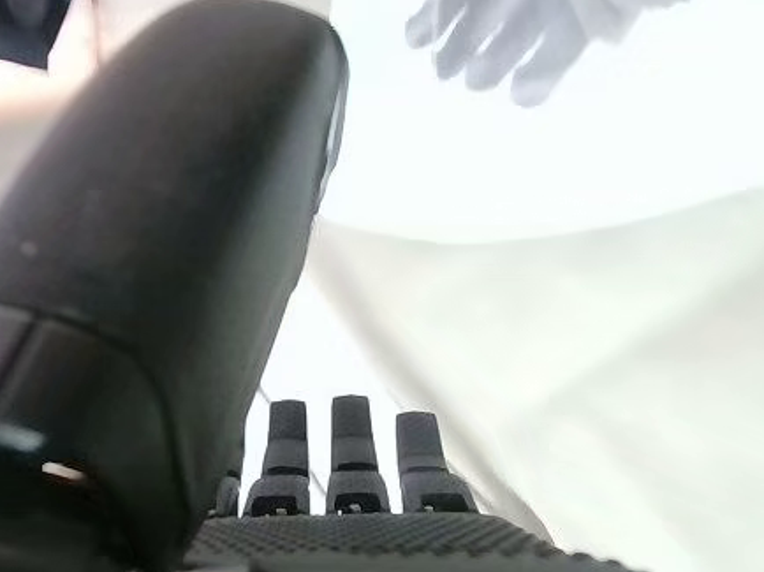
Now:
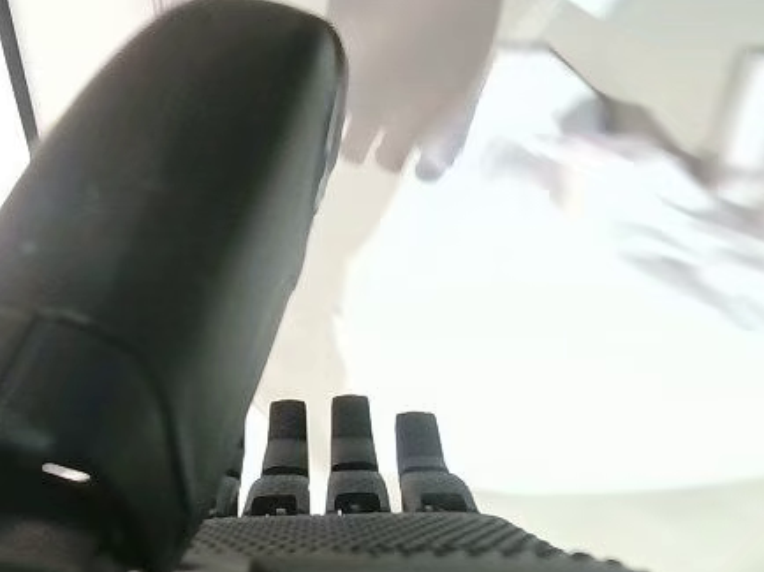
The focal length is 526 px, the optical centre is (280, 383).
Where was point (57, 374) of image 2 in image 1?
on the gripper
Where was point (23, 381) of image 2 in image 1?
on the gripper
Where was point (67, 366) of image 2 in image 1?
on the gripper
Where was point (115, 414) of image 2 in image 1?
on the gripper
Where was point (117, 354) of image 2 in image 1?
on the gripper
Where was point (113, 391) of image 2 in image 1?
on the gripper
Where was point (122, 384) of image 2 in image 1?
on the gripper
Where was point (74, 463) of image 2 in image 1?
on the gripper
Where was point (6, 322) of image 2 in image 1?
on the gripper
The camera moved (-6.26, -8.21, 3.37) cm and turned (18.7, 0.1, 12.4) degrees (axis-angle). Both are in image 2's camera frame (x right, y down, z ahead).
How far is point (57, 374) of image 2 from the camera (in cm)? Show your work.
Same point in image 1: it moves with the camera, so can't triangulate
Depth ≈ 4.7 cm
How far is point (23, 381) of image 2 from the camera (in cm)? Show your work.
Same point in image 1: it moves with the camera, so can't triangulate
Depth ≈ 4.6 cm
